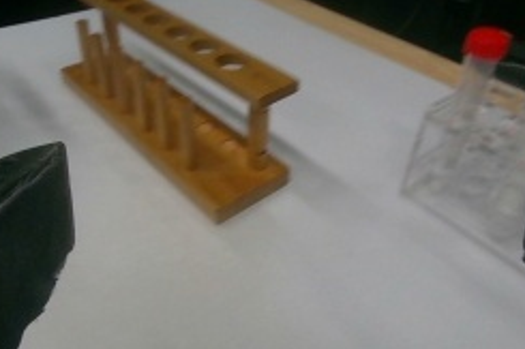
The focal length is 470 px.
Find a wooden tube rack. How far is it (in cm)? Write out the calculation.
Location: (215, 161)
Endpoints: (144, 156), (209, 35)
Apparent size = sqrt((209 - 144)**2 + (156 - 35)**2) = 137 px
True size ~ 10.1 cm
Depth = focal length * true size / apparent size = 470 * 10.1 / 137 = 34.6 cm
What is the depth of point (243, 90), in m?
0.28
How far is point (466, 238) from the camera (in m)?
0.30
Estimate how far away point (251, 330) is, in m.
0.24
